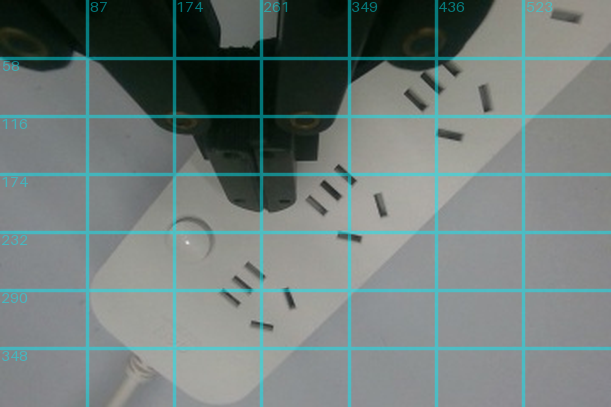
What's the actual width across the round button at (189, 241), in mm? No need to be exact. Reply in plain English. The round button at (189, 241) has a width of 15 mm.
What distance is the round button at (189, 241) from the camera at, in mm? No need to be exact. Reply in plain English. The picture puts the round button at (189, 241) at a depth of 116 mm.
